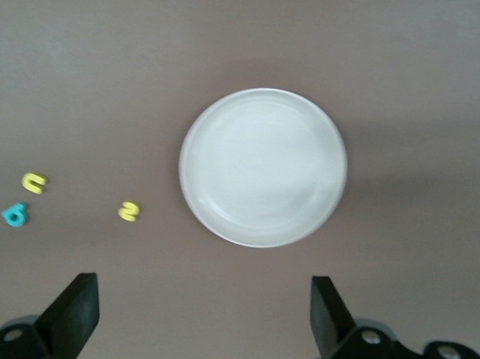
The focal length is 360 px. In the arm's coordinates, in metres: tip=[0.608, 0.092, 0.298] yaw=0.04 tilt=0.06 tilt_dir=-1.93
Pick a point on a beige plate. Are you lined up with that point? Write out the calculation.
Beige plate: pixel (264, 167)
Spot straight below the gripper: (225, 159)
Offset right in the image ~ 0.048 m
Offset up in the image ~ -0.011 m
Image right, in the arm's axes = (cos(yaw), sin(yaw)) = (cos(0.04), sin(0.04)) = (0.999, 0.040)
Image up, in the arm's axes = (-sin(yaw), cos(yaw)) = (-0.040, 0.999)
Move = offset right * image right + offset up * image up = 0.048 * (0.999, 0.040) + (-0.011) * (-0.040, 0.999) = (0.048, -0.009) m
Goal = tip + move = (0.608, 0.092) + (0.048, -0.009) = (0.656, 0.083) m
Distance to move = sqrt(0.048**2 + (-0.009)**2) = 0.049 m
Lined up (within 0.02 m)? 0.049 >= 0.02, so no
